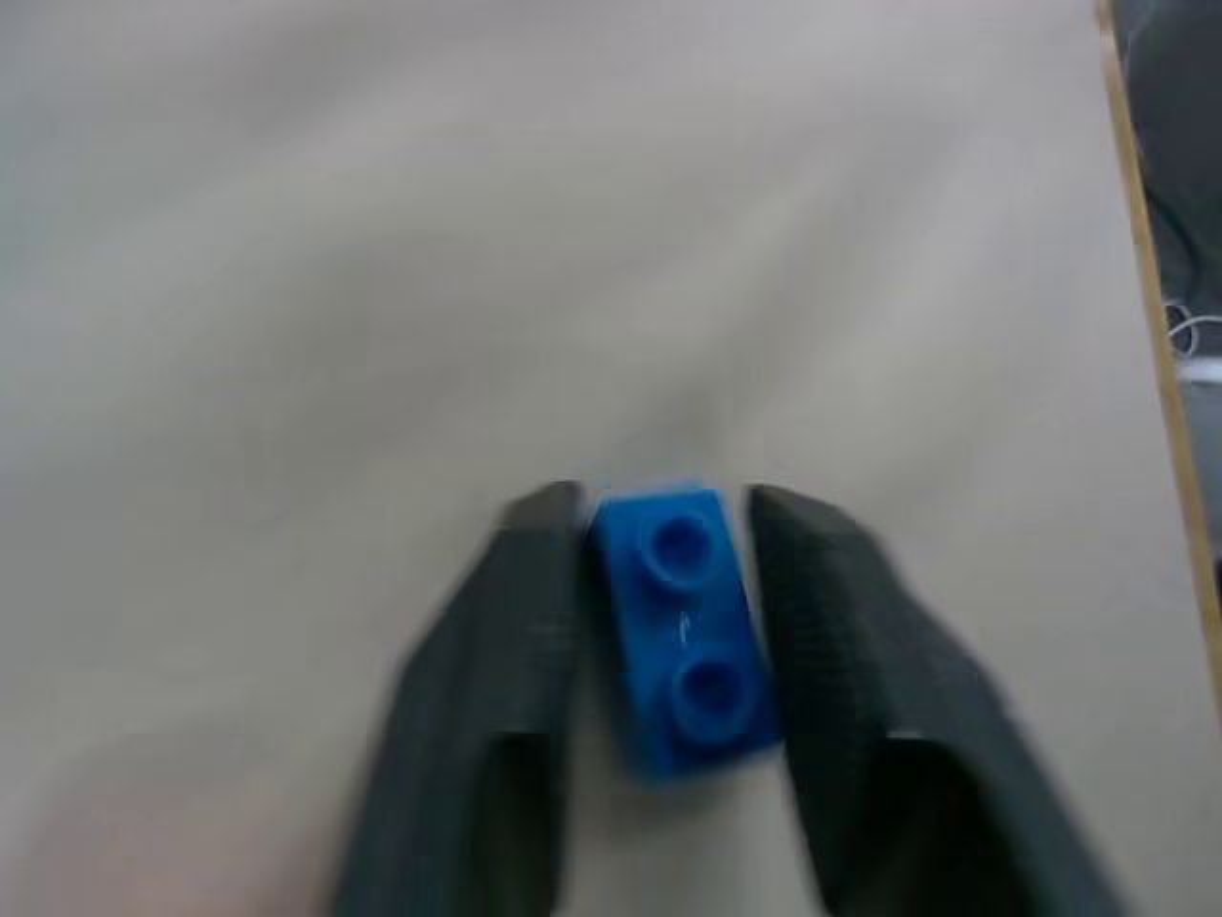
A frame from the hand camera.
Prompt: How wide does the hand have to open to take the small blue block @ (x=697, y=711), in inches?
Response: 0.6 inches.

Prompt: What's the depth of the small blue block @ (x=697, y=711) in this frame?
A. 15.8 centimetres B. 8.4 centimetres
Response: B.

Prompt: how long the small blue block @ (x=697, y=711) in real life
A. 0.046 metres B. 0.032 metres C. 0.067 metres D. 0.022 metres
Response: B.

